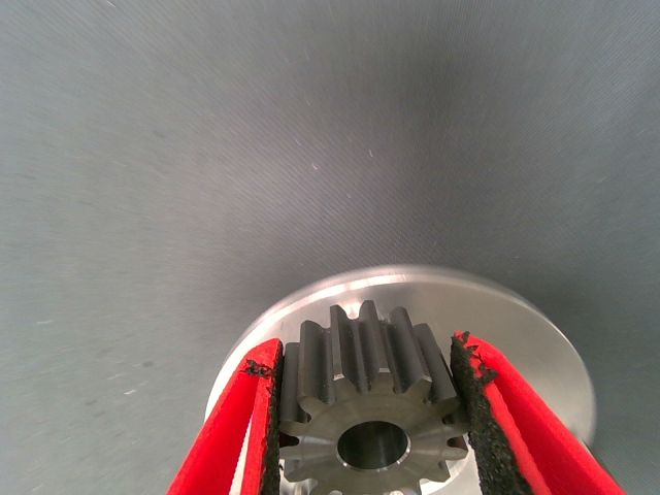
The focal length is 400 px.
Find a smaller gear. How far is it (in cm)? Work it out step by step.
Location: (363, 407)
Edge pixels: (282, 397), (459, 397)
Size in the image = 459 − 282 = 177 px
True size ≈ 3.6 cm
Depth = focal length × true size ÷ size in the image = 400 × 3.6 ÷ 177 = 8.1 cm
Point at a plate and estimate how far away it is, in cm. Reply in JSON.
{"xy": [515, 330], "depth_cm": 12.4}
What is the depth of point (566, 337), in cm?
12.8
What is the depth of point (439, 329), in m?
0.125
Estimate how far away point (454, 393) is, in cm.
8.0
